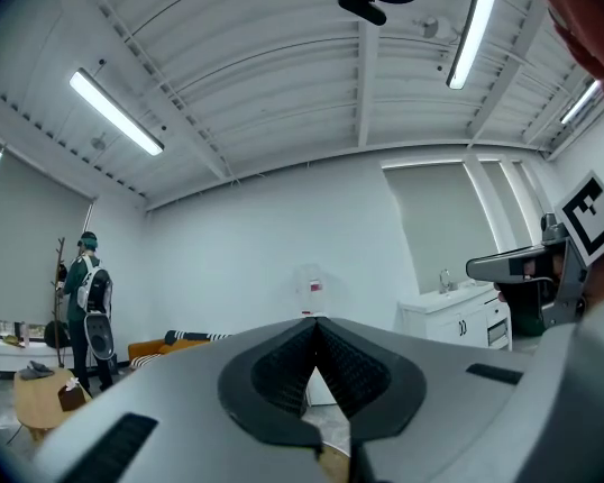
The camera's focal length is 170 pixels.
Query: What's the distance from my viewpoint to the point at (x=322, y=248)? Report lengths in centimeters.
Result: 184.8cm
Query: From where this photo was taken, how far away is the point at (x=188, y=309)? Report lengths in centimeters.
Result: 206.6cm
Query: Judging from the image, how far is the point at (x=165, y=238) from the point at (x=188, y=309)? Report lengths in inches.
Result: 48.3in
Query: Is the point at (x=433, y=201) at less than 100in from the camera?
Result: yes
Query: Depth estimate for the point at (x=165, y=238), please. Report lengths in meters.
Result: 2.398m
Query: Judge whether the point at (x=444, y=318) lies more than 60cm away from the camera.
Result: yes
